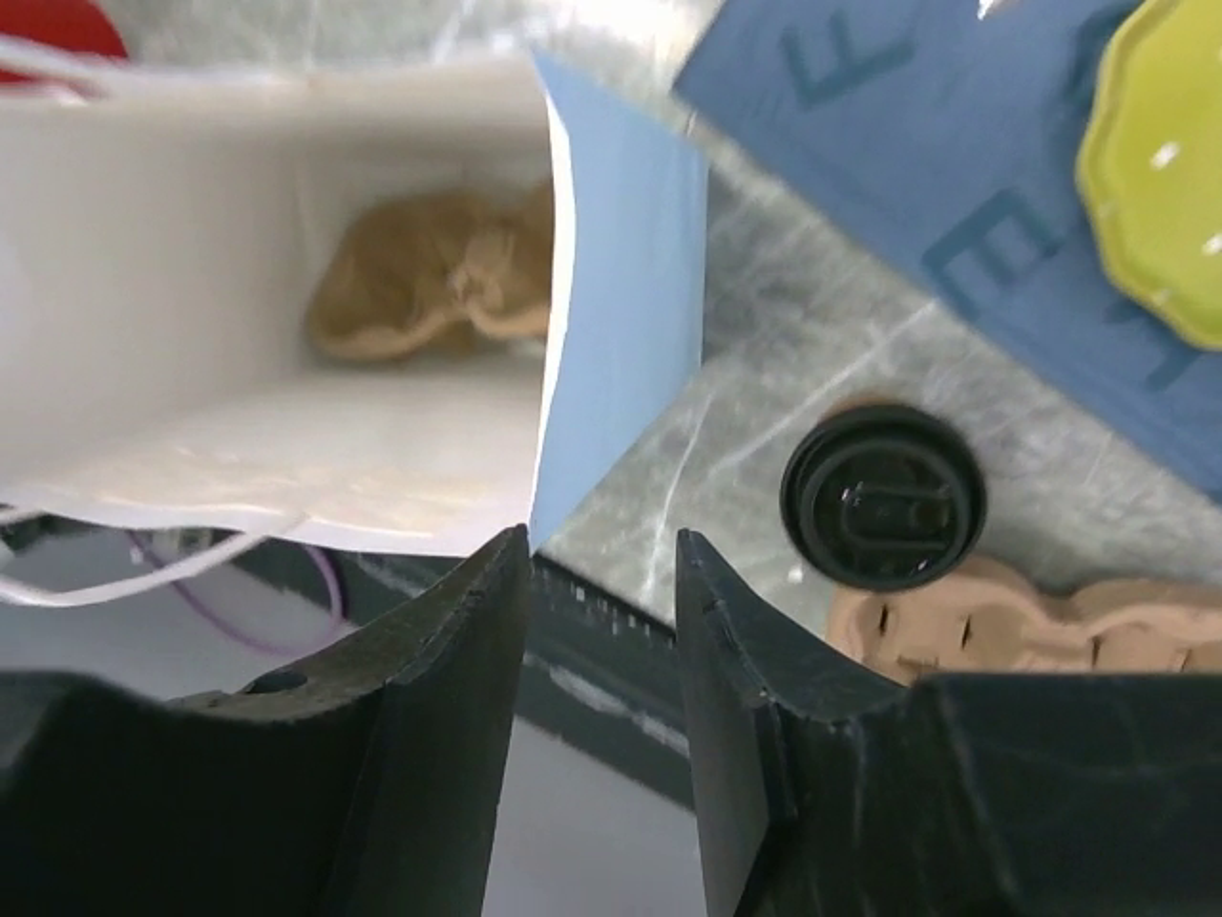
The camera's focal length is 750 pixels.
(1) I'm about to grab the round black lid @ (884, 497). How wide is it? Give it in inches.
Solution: Looks like 3.4 inches.
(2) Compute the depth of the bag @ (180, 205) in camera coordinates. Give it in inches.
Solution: Its depth is about 12.3 inches.
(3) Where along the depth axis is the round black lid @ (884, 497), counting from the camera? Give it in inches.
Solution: About 12.6 inches.
